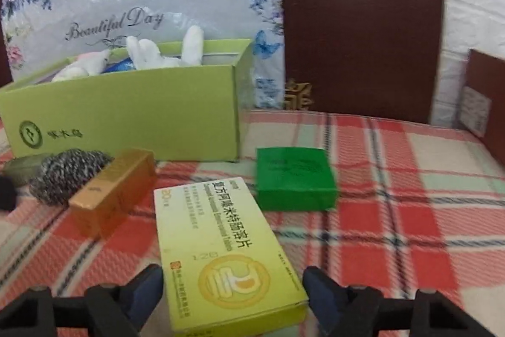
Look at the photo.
Query: Picture-wise, does getting the brown box at x=108, y=197 to the yellow medicine box at x=231, y=283 require moving it down or up?
Result: down
Query: With the gripper camera view in mind, would the green box at x=295, y=180 be wider than 100 millimeters? Yes or no?
Result: no
Query: Relative to the green box at x=295, y=180, how far left/right, up/down and forward/back is the brown box at x=108, y=197, using the camera's directions? I need it in mm. Roughly is fine.
Result: left: 130, down: 12, back: 22
Query: When the brown box at x=108, y=197 is moved to the yellow medicine box at x=231, y=283, does it go right or left in the photo?
Result: right
Query: Seen from the camera, does the yellow medicine box at x=231, y=283 appear farther or closer than the brown box at x=108, y=197?
Result: closer
